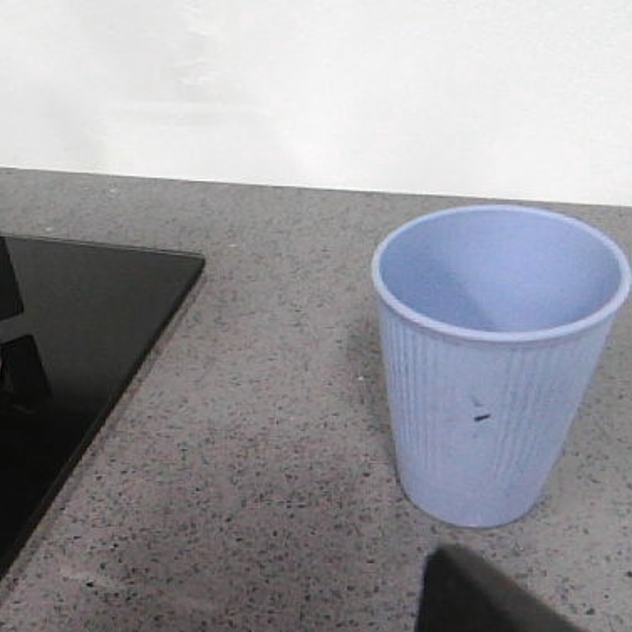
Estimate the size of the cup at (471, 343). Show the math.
True span ≈ 12.1 cm
Edge pixels: (407, 495), (528, 209)
Span in pixels = √((528 − 407)² + (495 − 209)²) = 311 px
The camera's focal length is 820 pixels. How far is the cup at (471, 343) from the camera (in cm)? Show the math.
Distance = focal length × true span / span in pixels = 820 × 12.1 / 311 = 31.9 cm
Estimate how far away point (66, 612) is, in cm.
32.8
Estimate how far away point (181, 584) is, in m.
0.332
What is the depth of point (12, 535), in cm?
35.2
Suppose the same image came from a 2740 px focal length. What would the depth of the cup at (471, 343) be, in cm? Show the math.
Distance = focal length × true span / span in pixels = 2740 × 12.1 / 311 = 106.6 cm
